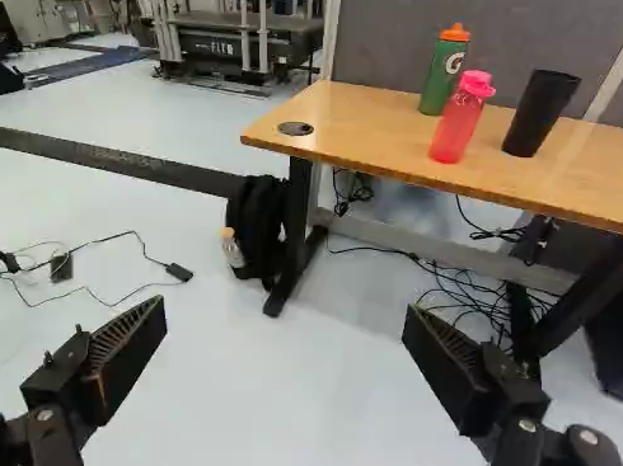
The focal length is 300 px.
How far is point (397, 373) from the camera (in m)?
1.008
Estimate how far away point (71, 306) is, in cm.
118.2
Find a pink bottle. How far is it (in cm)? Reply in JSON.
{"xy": [463, 117], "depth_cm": 59.5}
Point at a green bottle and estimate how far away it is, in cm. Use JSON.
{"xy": [445, 74], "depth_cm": 81.2}
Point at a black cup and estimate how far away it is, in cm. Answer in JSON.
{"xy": [540, 113], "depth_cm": 63.1}
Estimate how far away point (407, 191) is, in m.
1.449
